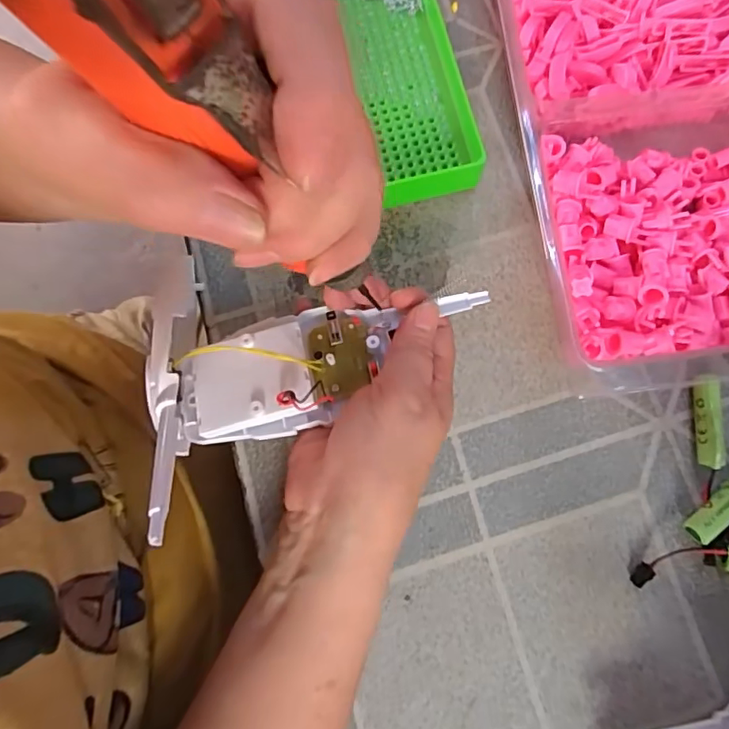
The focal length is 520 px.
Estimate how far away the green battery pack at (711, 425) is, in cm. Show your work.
Opposite edges: (704, 381), (712, 472)
Real span ≈ 5.2 cm
Apparent span = √((712 - 704)² + (472 - 381)²) = 91 px
Distance from the camera = focal length · real span / apparent span = 520 · 5.2 / 91 = 29.7 cm
